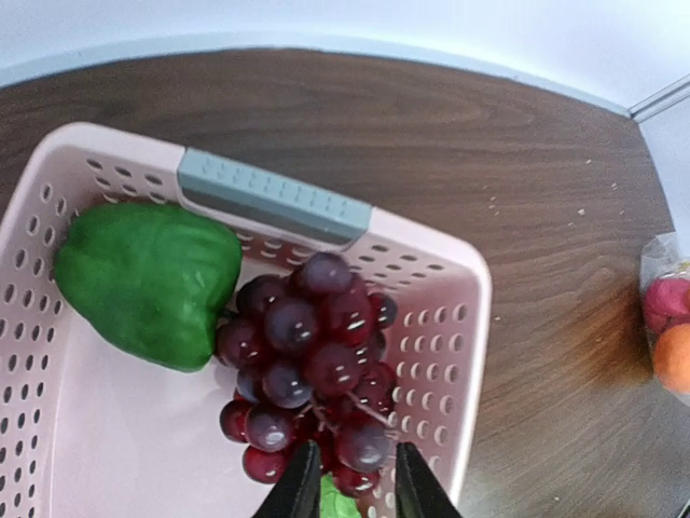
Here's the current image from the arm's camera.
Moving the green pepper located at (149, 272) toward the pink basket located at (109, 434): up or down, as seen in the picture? down
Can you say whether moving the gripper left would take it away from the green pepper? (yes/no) no
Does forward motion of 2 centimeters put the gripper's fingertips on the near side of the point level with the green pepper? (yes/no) yes
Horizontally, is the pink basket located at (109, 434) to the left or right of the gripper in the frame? left
